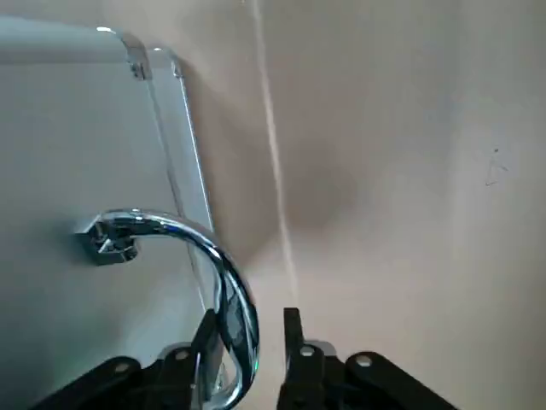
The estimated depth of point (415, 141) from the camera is 10.7 inches.
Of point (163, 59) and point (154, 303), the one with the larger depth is point (163, 59).
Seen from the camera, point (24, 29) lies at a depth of 4.2 inches.
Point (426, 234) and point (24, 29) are 12.1 inches apart.
